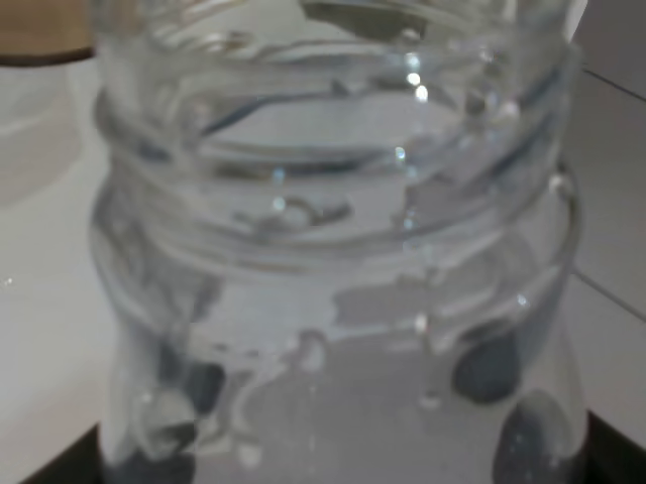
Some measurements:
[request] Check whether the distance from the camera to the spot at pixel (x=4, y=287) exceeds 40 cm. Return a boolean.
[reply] false
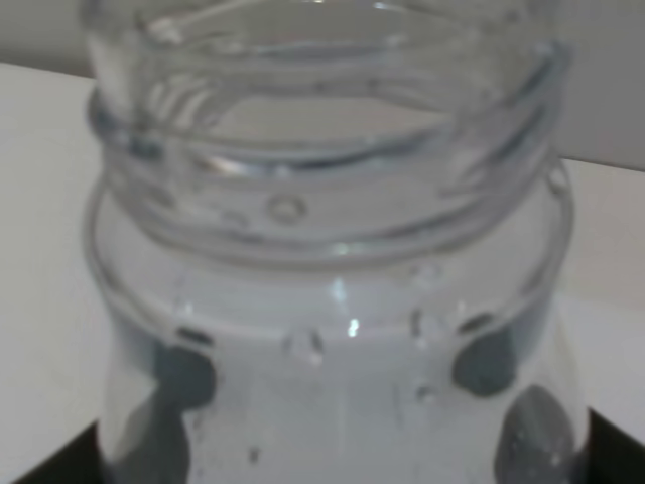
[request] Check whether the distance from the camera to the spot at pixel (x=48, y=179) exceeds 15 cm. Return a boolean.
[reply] true
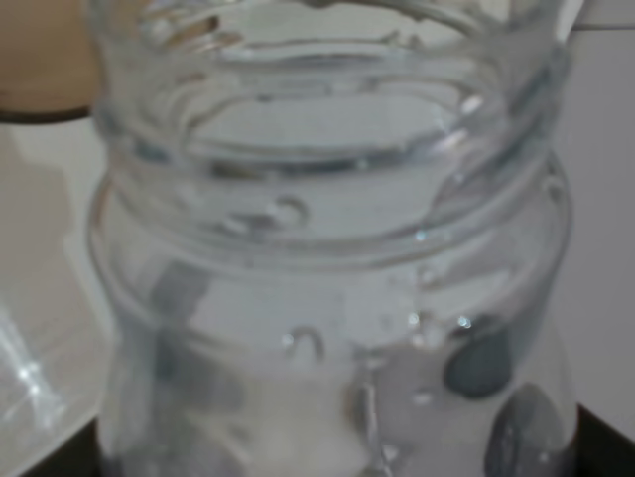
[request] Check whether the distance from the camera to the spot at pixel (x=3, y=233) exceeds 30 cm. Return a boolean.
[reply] false
